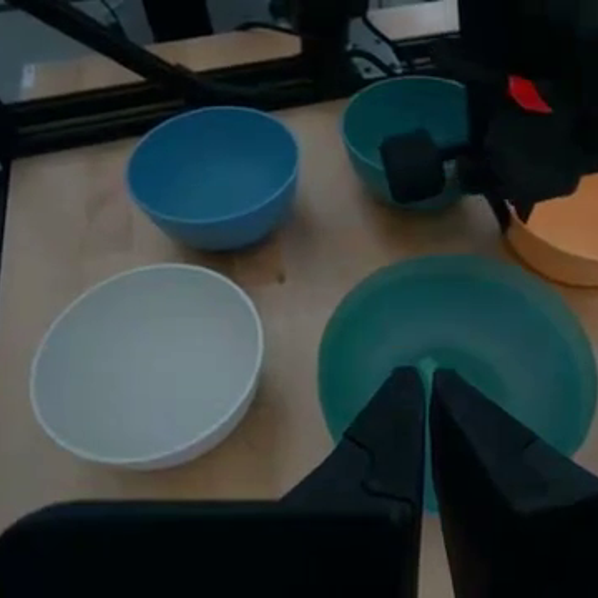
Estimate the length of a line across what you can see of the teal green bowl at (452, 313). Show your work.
Actual size ~ 18.0 cm
Edge pixels: (321, 343), (593, 359)
Size in pixels = sqrt((593 - 321)**2 + (359 - 343)**2) = 272 px
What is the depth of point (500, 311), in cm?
39.3
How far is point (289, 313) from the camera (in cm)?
46.1
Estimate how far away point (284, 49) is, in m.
0.692
